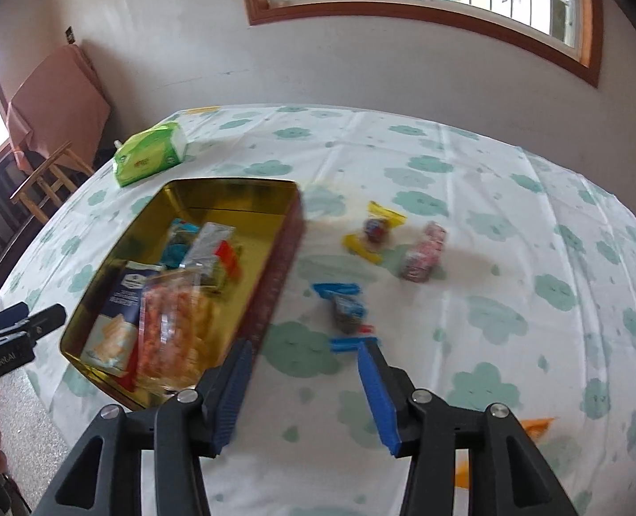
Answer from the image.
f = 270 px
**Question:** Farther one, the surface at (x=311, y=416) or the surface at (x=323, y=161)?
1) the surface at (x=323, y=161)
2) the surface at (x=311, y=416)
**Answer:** 1

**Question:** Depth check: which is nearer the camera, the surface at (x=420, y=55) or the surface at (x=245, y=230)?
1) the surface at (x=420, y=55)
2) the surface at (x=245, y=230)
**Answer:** 2

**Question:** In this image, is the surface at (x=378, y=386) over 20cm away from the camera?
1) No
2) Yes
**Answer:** 1

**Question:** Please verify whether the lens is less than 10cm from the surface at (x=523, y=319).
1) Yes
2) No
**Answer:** 2

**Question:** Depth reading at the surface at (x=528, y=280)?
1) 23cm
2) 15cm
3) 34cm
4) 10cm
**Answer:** 1

